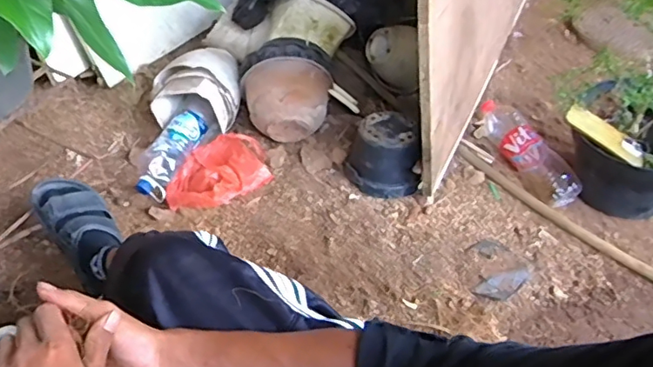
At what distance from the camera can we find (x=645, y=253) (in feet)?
3.481

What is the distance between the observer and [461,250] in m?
1.062

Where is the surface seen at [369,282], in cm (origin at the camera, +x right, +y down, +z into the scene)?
(8.2, 18.9, 102.1)

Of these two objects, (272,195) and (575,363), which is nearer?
(575,363)

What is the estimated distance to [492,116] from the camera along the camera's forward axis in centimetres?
134.0

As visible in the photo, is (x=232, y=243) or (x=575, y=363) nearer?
(x=575, y=363)

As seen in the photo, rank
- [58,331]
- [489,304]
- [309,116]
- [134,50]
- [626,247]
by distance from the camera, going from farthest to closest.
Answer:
[134,50]
[309,116]
[626,247]
[489,304]
[58,331]

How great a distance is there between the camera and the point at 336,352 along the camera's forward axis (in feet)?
1.506

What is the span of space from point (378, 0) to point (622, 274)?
33.47 inches

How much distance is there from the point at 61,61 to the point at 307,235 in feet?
2.942

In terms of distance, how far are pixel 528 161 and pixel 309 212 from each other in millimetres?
540

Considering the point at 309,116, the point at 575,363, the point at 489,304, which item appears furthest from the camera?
the point at 309,116

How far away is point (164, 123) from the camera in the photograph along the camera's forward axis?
1277 millimetres

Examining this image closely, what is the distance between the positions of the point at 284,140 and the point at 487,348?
36.32 inches

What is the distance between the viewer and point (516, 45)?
1.634m

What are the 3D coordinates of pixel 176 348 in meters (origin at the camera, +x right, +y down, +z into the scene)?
(-0.135, 0.149, 0.482)

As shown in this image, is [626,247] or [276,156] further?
[276,156]

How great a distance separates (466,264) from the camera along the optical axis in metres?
1.031

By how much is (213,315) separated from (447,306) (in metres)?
0.565

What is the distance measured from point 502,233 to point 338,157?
0.405 metres

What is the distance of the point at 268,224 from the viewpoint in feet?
3.732

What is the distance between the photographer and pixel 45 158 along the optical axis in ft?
4.157

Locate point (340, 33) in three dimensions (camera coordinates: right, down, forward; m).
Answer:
(0.036, -0.377, 1.343)
